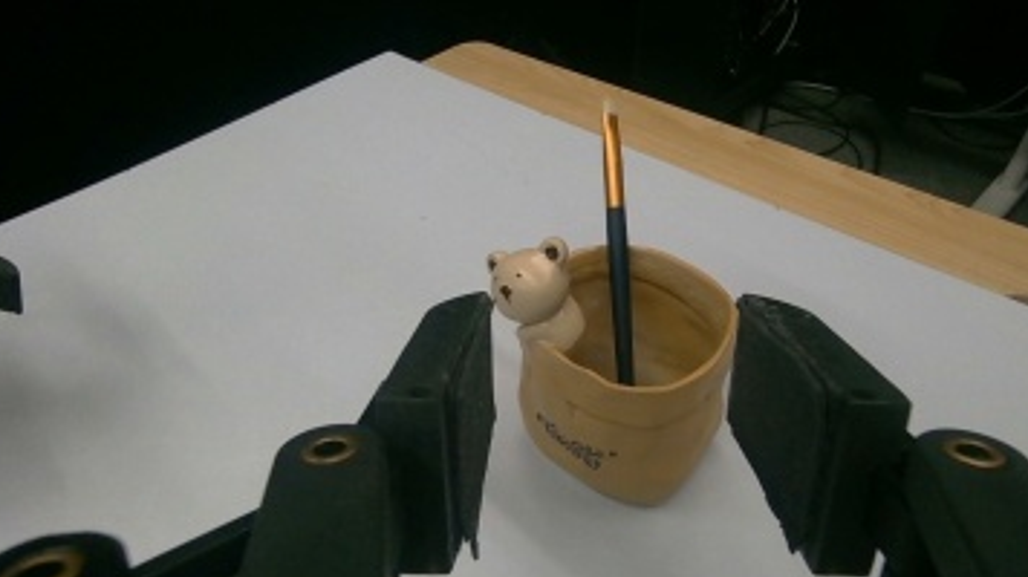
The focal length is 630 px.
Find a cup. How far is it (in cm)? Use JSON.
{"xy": [622, 434], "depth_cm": 21.7}
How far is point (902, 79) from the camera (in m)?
1.527
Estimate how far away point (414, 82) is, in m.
0.532
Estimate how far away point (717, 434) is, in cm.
27.8
